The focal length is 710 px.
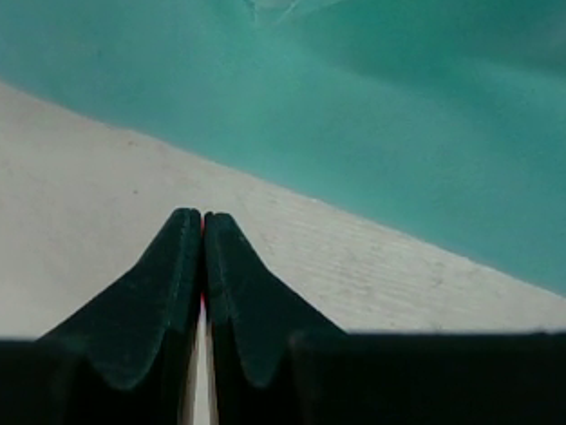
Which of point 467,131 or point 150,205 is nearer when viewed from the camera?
point 467,131

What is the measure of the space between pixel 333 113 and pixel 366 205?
0.03m

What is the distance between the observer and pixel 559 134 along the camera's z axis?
0.570 feet

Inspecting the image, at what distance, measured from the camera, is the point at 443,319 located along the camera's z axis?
22.7cm

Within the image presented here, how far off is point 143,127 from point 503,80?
10.9 cm

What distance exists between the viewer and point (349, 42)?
178 millimetres

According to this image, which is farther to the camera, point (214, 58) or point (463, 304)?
point (463, 304)

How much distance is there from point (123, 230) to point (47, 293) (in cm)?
6.9

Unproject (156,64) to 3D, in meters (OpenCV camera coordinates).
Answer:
(-0.038, -0.044, 0.206)

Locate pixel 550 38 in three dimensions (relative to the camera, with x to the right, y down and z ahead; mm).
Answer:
(59, -39, 160)

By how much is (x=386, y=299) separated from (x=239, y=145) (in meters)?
0.07

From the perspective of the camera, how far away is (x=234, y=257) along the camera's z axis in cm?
11.2

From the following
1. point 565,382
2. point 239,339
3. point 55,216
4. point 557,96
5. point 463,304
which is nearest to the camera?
point 565,382

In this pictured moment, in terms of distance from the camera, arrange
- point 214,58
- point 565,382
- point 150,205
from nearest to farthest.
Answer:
1. point 565,382
2. point 214,58
3. point 150,205

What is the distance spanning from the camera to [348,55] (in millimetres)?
181

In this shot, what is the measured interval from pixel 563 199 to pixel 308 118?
2.64 inches

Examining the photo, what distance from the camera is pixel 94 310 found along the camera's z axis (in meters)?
0.09

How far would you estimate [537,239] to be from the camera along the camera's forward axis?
0.638 feet

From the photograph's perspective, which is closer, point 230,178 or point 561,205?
point 561,205

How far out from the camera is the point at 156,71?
208 mm

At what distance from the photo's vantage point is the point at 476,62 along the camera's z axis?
6.66 inches

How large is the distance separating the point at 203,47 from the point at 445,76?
6.6 centimetres

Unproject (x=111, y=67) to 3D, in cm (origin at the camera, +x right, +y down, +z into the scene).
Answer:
(-5.3, -4.5, 21.3)
